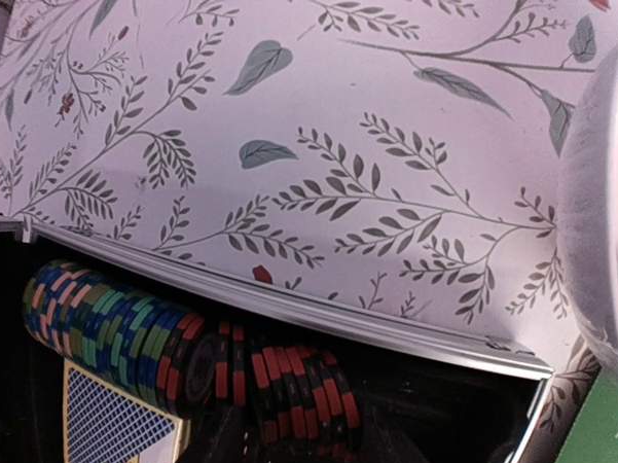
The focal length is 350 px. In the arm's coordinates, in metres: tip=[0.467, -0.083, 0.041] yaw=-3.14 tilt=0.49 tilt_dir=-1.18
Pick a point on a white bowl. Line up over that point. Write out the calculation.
White bowl: at (594, 208)
Spot straight below the gripper: (301, 419)
Error right in the picture: about 0.069 m
Error up in the picture: about 0.059 m
Picture right, in the arm's axes = (cos(yaw), sin(yaw)) = (cos(-3.14), sin(-3.14)) = (-1.000, -0.002)
Picture up, in the arm's axes = (-sin(yaw), cos(yaw)) = (0.002, -1.000)
Move = error right * picture right + error up * picture up = 0.069 * (-1.000, -0.002) + 0.059 * (0.002, -1.000) = (-0.069, -0.059) m
Goal = tip + move = (0.467, -0.083) + (-0.069, -0.059) = (0.398, -0.142) m
Length of the move = sqrt((-0.069)^2 + (-0.059)^2) = 0.091 m
Lined up to begin with (within 0.02 m)? 0.091 >= 0.02, so no
